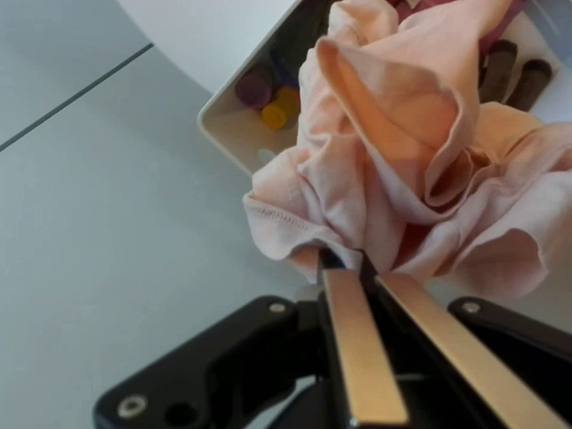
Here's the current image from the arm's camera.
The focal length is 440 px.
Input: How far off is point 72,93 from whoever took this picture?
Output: ~30.5 inches
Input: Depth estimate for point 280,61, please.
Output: ~24.9 inches
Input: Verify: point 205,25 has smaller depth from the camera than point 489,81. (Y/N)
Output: N
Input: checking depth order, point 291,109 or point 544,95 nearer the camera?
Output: Point 544,95
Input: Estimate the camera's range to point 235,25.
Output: ~24.7 inches
